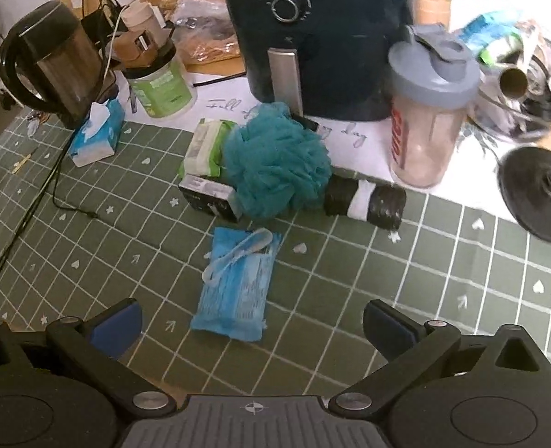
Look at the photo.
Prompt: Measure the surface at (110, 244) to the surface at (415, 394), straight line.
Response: Around 470 millimeters.

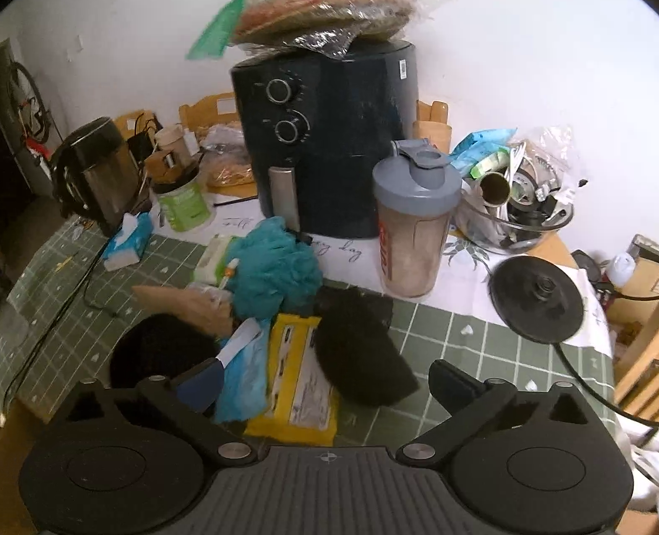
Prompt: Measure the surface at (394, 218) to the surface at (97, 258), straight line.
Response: Around 599 millimeters.

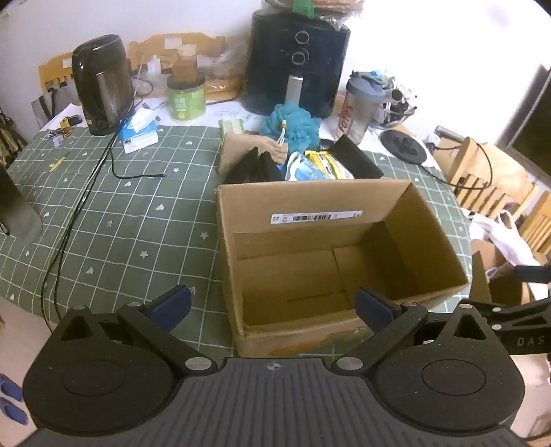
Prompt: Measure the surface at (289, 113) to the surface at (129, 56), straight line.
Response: Around 789 millimeters.

